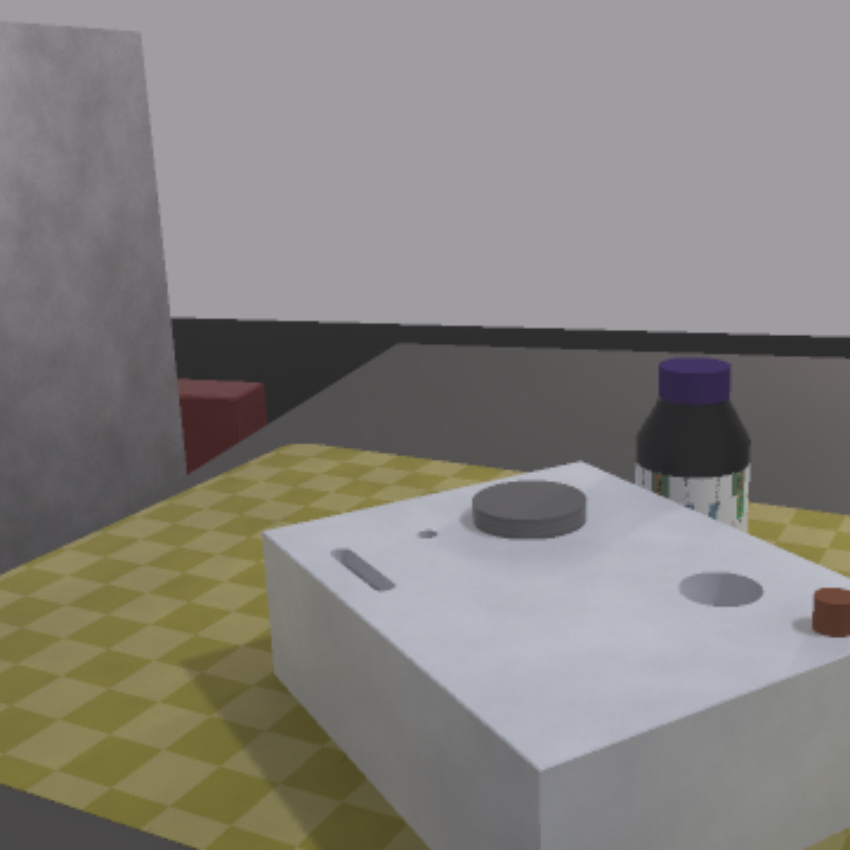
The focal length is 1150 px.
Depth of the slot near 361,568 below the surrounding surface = 0.3 inches
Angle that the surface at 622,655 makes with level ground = 0°
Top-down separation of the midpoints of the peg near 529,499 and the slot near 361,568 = 2.9 inches
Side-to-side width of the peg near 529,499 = 1.7 inches
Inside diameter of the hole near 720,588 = 1.1 inches
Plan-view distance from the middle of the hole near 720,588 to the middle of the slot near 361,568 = 4.8 inches
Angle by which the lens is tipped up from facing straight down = 74°
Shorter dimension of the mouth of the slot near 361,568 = 0.3 inches
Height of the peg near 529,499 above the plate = 0.3 inches
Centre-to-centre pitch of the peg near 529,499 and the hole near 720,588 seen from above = 3.5 inches
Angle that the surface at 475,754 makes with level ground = 90°
